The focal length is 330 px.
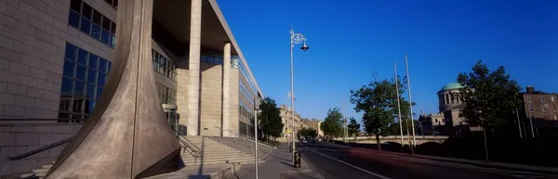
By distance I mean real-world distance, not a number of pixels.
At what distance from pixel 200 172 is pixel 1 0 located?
11513mm

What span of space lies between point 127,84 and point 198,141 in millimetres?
14486

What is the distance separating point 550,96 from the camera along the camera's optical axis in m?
78.7

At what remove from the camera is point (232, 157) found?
24.2 metres

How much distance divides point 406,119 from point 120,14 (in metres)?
43.1

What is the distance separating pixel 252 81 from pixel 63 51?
56076mm

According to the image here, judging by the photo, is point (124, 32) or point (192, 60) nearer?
point (124, 32)

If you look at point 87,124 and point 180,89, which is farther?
point 180,89

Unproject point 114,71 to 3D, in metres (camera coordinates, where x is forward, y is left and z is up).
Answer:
(13.05, 6.42, 0.69)

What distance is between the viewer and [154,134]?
1246cm

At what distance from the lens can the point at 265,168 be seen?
2006 cm

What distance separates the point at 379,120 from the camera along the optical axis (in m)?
45.3

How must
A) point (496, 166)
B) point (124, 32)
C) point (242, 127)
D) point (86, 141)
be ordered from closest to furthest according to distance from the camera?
point (86, 141) → point (124, 32) → point (496, 166) → point (242, 127)

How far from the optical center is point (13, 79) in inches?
594

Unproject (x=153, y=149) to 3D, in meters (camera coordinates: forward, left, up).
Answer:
(12.27, 4.60, -2.22)

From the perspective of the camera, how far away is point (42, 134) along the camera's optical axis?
16.2 m

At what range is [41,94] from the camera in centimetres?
1658

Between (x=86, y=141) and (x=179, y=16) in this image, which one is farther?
(x=179, y=16)

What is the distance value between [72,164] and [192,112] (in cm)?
1902

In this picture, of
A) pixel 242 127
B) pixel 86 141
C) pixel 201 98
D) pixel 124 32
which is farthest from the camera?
pixel 242 127

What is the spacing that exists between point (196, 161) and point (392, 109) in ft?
111

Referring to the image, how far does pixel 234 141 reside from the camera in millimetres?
32500

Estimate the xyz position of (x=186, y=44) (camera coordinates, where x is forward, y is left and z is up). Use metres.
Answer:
(43.22, 11.99, 5.90)
